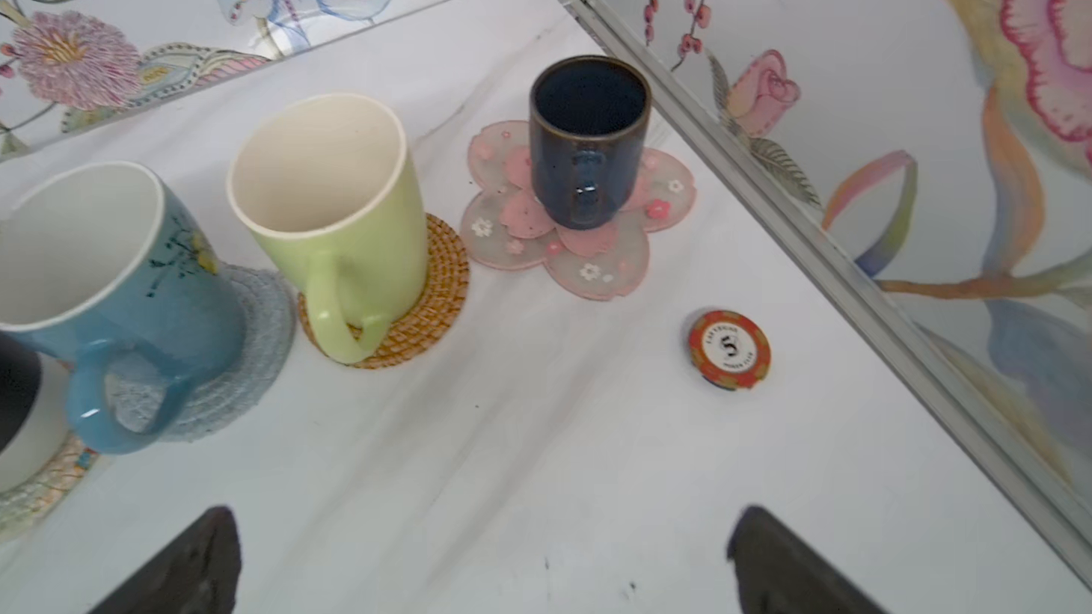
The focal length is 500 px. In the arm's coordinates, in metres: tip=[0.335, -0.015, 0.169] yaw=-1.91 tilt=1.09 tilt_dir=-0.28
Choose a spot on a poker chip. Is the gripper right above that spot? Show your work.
Poker chip: at (731, 355)
Going straight down, the gripper lands at: (515, 588)
Gap right in the picture ≈ 0.116 m
Gap up in the picture ≈ 0.093 m
Picture right, in the arm's axes = (cos(yaw), sin(yaw)) = (cos(-1.91), sin(-1.91)) = (-0.333, -0.943)
Picture up, in the arm's axes = (-sin(yaw), cos(yaw)) = (0.943, -0.333)
Move = gap right × picture right + gap up × picture up = 0.116 × (-0.333, -0.943) + 0.093 × (0.943, -0.333) = (0.049, -0.140) m
Goal = tip + move = (0.335, -0.015) + (0.049, -0.140) = (0.384, -0.155) m
Distance to move = √(0.049² + (-0.140)²) = 0.148 m
Lined up (within 0.02 m)? 0.148 ≥ 0.02, so no
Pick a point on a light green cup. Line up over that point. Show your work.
Light green cup: at (321, 184)
Going straight down, the gripper lands at: (515, 588)
Gap right in the picture ≈ -0.094 m
Gap up in the picture ≈ 0.174 m
Picture right, in the arm's axes = (cos(yaw), sin(yaw)) = (cos(-1.91), sin(-1.91)) = (-0.333, -0.943)
Picture up, in the arm's axes = (-sin(yaw), cos(yaw)) = (0.943, -0.333)
Move = gap right × picture right + gap up × picture up = -0.094 × (-0.333, -0.943) + 0.174 × (0.943, -0.333) = (0.195, 0.031) m
Goal = tip + move = (0.335, -0.015) + (0.195, 0.031) = (0.530, 0.016) m
Distance to move = √(0.195² + 0.031²) = 0.197 m
Lined up already (within 0.02 m)? 0.197 ≥ 0.02, so no
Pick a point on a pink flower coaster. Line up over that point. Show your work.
Pink flower coaster: at (596, 262)
Going straight down, the gripper lands at: (515, 588)
Gap right in the picture ≈ 0.056 m
Gap up in the picture ≈ 0.157 m
Picture right, in the arm's axes = (cos(yaw), sin(yaw)) = (cos(-1.91), sin(-1.91)) = (-0.333, -0.943)
Picture up, in the arm's axes = (-sin(yaw), cos(yaw)) = (0.943, -0.333)
Move = gap right × picture right + gap up × picture up = 0.056 × (-0.333, -0.943) + 0.157 × (0.943, -0.333) = (0.129, -0.105) m
Goal = tip + move = (0.335, -0.015) + (0.129, -0.105) = (0.464, -0.120) m
Distance to move = √(0.129² + (-0.105)²) = 0.166 m
Lined up already (within 0.02 m)? 0.166 ≥ 0.02, so no
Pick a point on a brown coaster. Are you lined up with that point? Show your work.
Brown coaster: at (421, 327)
Going straight down, the gripper lands at: (515, 588)
Gap right in the picture ≈ -0.049 m
Gap up in the picture ≈ 0.122 m
Picture right, in the arm's axes = (cos(yaw), sin(yaw)) = (cos(-1.91), sin(-1.91)) = (-0.333, -0.943)
Picture up, in the arm's axes = (-sin(yaw), cos(yaw)) = (0.943, -0.333)
Move = gap right × picture right + gap up × picture up = -0.049 × (-0.333, -0.943) + 0.122 × (0.943, -0.333) = (0.131, 0.006) m
Goal = tip + move = (0.335, -0.015) + (0.131, 0.006) = (0.466, -0.009) m
Distance to move = √(0.131² + 0.006²) = 0.131 m
Lined up (within 0.02 m)? 0.131 ≥ 0.02, so no
